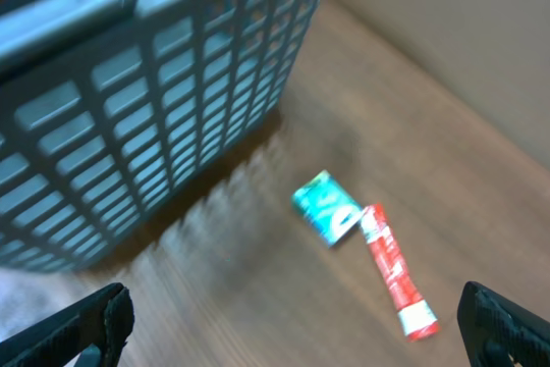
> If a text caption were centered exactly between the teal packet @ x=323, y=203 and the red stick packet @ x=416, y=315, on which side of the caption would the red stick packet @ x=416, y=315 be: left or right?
right
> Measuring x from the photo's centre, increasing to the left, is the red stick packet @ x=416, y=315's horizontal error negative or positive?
negative
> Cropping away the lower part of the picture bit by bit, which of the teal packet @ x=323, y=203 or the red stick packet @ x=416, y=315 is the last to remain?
the teal packet
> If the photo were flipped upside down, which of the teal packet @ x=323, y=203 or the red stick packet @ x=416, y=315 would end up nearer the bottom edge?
the teal packet
